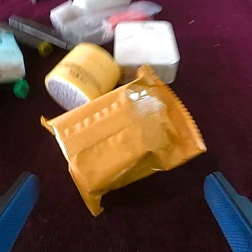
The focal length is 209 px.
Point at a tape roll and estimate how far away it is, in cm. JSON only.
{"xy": [83, 74], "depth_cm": 11.8}
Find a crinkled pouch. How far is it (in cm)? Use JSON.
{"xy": [130, 131], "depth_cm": 10.6}
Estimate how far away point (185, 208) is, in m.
0.108
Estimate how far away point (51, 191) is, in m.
0.119
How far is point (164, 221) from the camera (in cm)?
10.6
